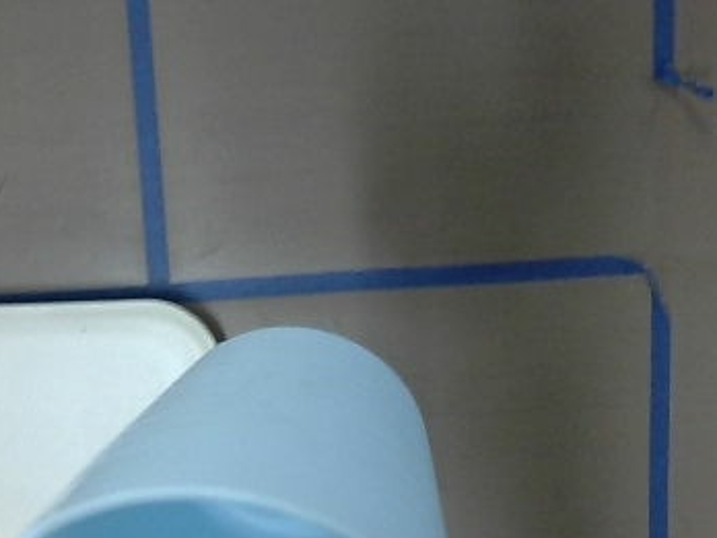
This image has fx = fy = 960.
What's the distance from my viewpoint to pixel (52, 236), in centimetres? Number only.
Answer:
44.9
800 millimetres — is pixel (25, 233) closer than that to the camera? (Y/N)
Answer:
Y
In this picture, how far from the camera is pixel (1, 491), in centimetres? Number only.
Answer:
46.1
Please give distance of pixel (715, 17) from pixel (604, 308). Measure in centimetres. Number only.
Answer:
14.5
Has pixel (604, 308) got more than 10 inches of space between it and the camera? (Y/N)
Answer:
Y
